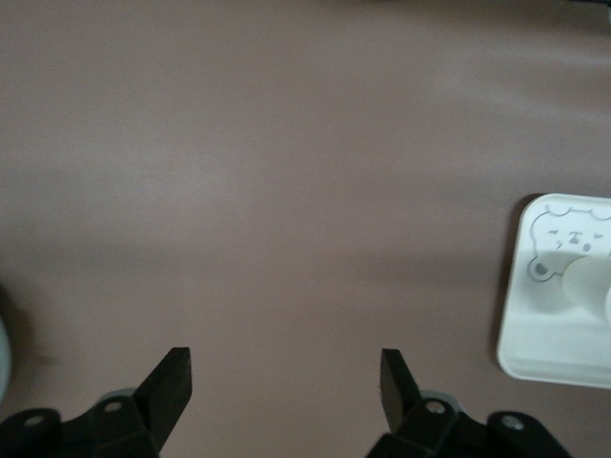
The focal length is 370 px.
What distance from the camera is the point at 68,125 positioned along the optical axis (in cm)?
43.3

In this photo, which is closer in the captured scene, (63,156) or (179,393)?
(179,393)

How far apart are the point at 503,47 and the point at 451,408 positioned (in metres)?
0.426

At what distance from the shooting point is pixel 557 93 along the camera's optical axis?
407mm

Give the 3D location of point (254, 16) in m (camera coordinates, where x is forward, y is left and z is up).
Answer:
(0.409, 0.060, 0.242)

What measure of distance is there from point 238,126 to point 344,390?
346 mm

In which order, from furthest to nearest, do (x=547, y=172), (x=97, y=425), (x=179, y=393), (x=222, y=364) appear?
(x=222, y=364) → (x=547, y=172) → (x=179, y=393) → (x=97, y=425)

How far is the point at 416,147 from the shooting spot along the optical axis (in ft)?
1.379

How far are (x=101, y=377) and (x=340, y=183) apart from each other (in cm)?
39.2

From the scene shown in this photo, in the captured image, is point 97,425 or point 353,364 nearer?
point 97,425

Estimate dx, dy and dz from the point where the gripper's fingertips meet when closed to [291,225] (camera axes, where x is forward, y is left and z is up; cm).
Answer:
(27.4, 1.0, 7.1)

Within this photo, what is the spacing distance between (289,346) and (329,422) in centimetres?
11.2

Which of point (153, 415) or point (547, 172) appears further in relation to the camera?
point (547, 172)

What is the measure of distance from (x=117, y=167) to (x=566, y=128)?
51.8cm

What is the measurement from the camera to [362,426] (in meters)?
0.467

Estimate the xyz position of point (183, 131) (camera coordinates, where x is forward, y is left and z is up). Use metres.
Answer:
(0.429, 0.145, 0.119)

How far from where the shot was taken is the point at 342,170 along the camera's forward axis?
427 millimetres

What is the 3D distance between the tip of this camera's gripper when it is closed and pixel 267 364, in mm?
317

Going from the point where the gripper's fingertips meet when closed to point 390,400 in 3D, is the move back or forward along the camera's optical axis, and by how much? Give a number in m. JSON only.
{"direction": "back", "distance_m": 0.033}

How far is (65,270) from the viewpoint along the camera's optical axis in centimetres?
45.7

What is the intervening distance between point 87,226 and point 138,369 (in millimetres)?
192

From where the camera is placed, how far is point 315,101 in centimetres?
41.8

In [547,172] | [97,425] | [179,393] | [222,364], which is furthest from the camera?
[222,364]

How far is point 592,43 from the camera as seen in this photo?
399mm

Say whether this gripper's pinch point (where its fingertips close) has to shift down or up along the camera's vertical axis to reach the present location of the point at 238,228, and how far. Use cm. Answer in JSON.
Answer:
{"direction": "up", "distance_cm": 6.8}

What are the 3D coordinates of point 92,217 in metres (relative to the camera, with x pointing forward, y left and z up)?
(0.446, 0.263, 0.020)

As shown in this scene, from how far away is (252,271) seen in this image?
0.447m
